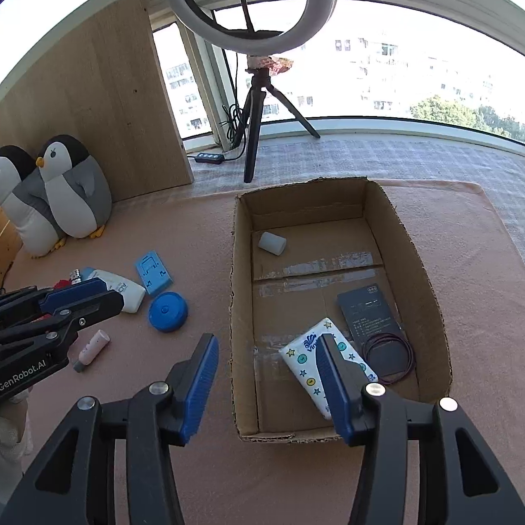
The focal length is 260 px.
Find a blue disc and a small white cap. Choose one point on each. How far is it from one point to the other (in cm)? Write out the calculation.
Blue disc: at (168, 312), depth ≈ 27.9 cm
Small white cap: at (272, 242), depth ≈ 30.5 cm
Gap in the image plane ≈ 14.6 cm
Depth gap = 30.5 - 27.9 = 2.6 cm
Distance = √(gap in the image plane² + depth gap²) = √(14.6² + 2.6²) = 14.8 cm
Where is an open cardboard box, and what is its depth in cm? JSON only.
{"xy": [421, 273], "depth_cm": 19.8}
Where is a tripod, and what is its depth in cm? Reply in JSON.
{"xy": [256, 124], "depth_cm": 35.9}
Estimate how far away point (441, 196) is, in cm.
32.3
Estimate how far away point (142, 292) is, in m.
0.30
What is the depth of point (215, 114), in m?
0.42
